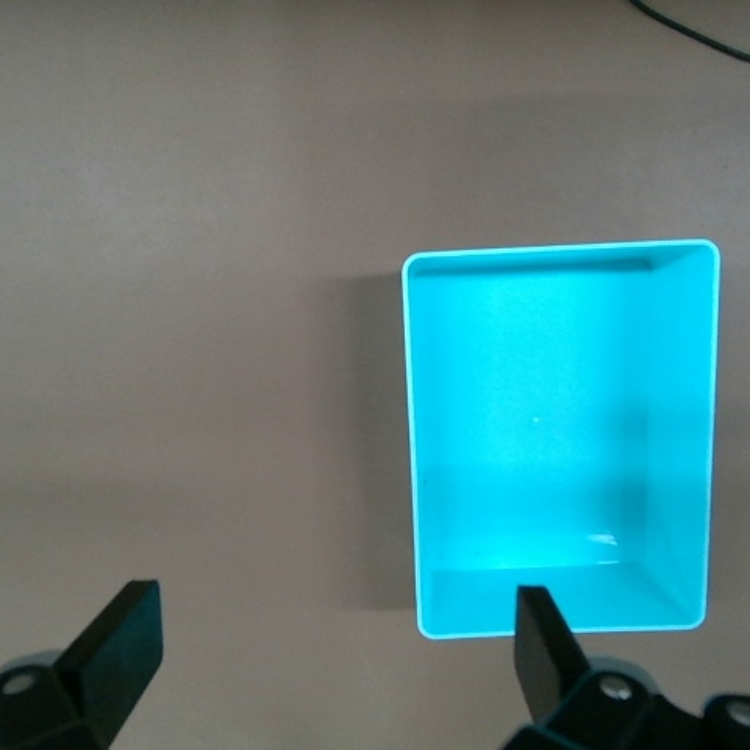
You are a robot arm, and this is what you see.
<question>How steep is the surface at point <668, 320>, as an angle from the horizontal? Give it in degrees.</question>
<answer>about 86 deg</answer>
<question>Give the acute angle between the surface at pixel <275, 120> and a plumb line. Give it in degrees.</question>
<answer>about 90 deg</answer>
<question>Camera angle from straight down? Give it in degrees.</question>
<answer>about 9 deg</answer>
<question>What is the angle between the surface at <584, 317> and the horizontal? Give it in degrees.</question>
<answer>about 0 deg</answer>
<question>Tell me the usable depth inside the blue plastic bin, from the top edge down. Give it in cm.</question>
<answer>about 9.8 cm</answer>
